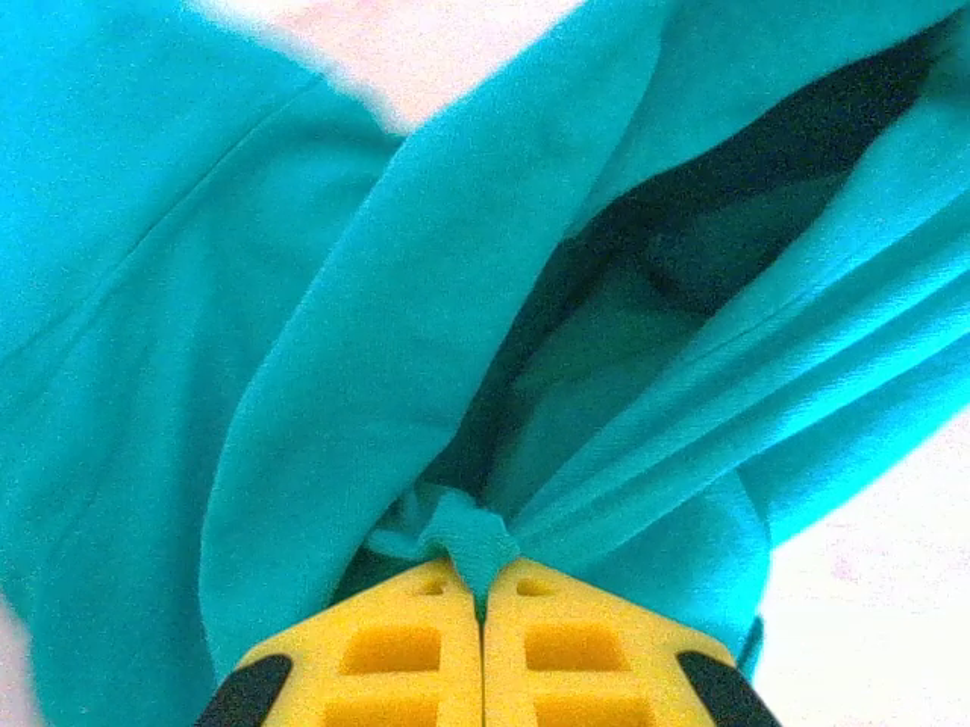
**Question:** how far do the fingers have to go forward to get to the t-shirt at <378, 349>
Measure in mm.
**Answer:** 24mm

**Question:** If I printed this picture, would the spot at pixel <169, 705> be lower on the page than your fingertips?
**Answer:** yes

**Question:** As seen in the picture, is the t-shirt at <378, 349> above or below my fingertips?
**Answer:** above

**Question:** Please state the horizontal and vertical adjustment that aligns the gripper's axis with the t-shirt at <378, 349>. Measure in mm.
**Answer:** 17mm left; 31mm up

